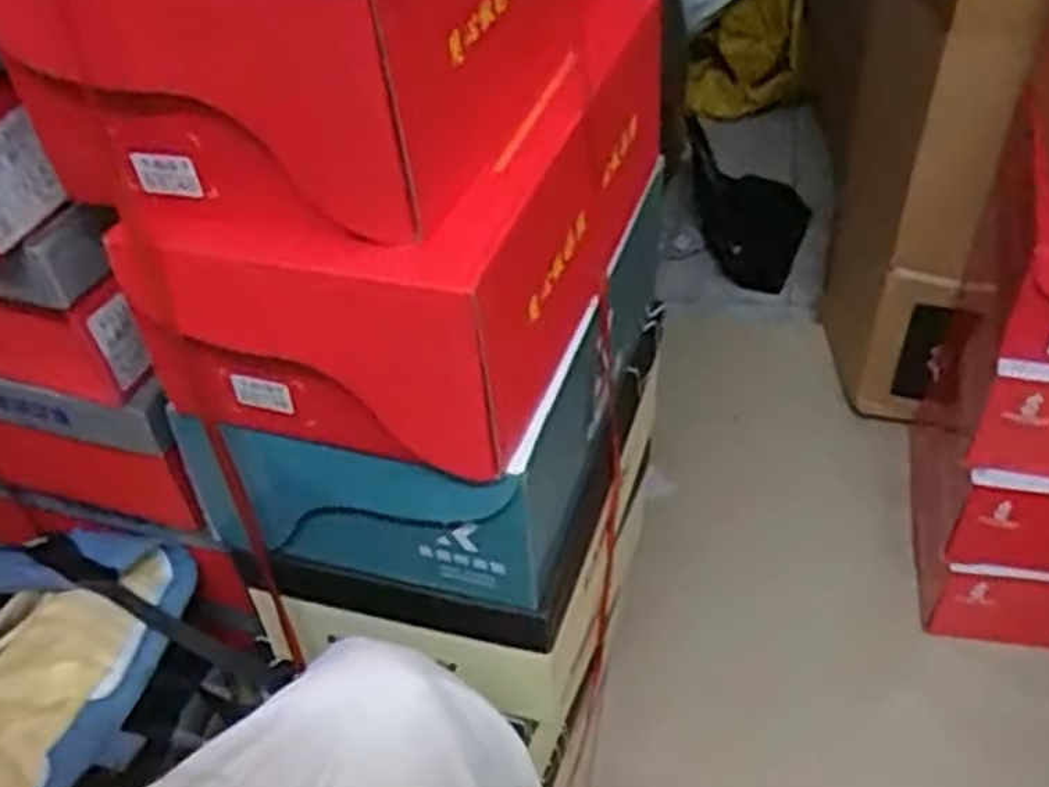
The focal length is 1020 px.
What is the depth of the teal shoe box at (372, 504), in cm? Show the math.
Edges: (173, 442), (662, 209)
True size ≈ 35.4 cm
Size in the image = √((662 − 173)² + (442 − 209)²) = 542 px
Distance from the camera = focal length × true size ÷ size in the image = 1020 × 35.4 ÷ 542 = 66.6 cm
